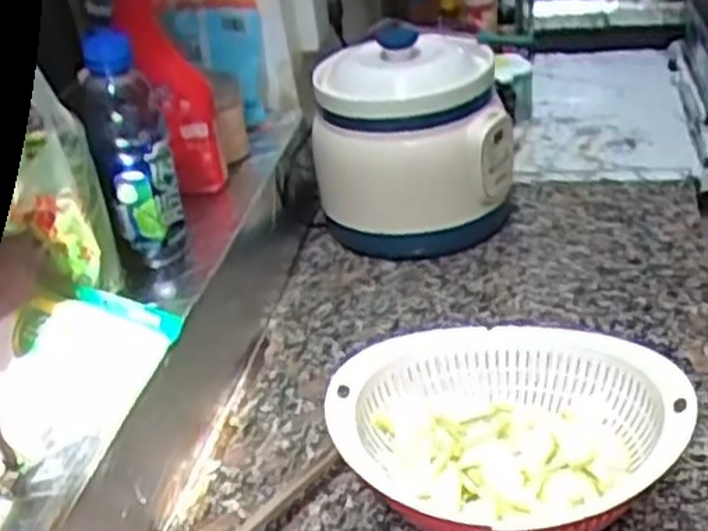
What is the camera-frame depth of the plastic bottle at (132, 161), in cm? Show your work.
Opposite edges: (95, 29), (172, 296)
True size across the view ≈ 25.1 cm
Size in the image = √((172 - 95)² + (296 - 29)²) = 278 px
Focal length ≈ 870 px
Distance = focal length × true size / size in the image = 870 × 25.1 / 278 = 78.6 cm
